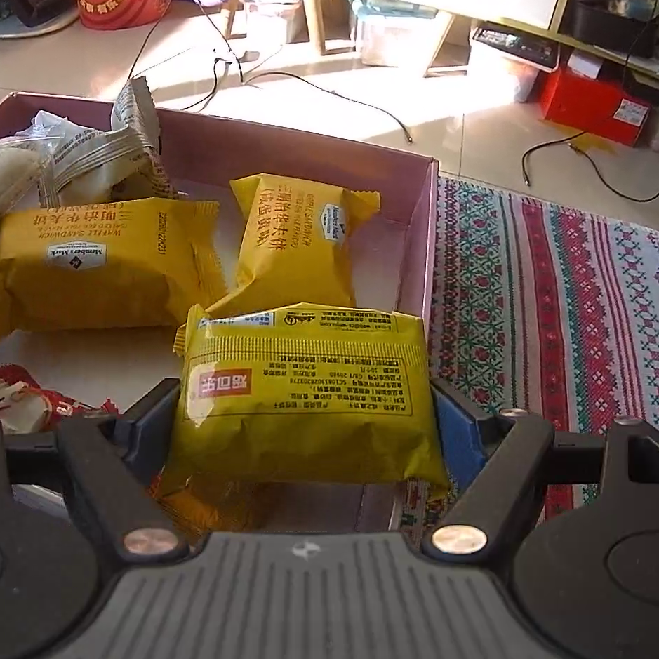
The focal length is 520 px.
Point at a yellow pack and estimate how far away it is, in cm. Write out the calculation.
Location: (306, 390)
Opposite edges: (180, 397), (431, 397)
Span in pixels = 431 - 180 = 251 px
Real span ≈ 5.9 cm
Depth = focal length · real span / span in pixels = 520 · 5.9 / 251 = 12.2 cm
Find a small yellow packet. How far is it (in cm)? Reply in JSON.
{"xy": [294, 257], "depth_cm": 18.4}
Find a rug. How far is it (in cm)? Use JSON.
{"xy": [575, 317], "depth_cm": 24.3}
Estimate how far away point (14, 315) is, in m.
0.183
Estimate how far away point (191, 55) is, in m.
1.051
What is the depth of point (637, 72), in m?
0.843
